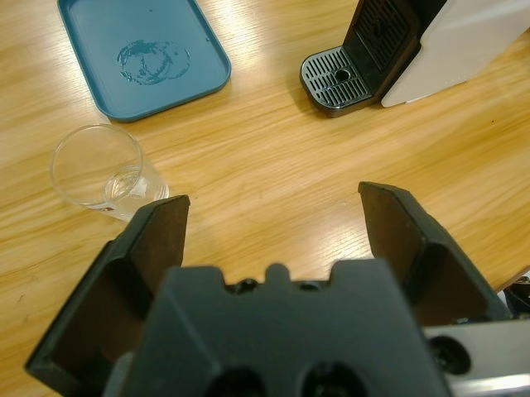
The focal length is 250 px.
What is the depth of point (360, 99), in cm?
31.1
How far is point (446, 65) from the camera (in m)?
0.29
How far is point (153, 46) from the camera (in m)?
0.32
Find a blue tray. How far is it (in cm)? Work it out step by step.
Location: (140, 54)
Endpoints: (80, 66), (205, 20)
Apparent size = √((205 − 80)² + (66 − 20)²) = 133 px
Physical size ≈ 17.1 cm
Depth = focal length × physical size / apparent size = 250 × 17.1 / 133 = 32.1 cm
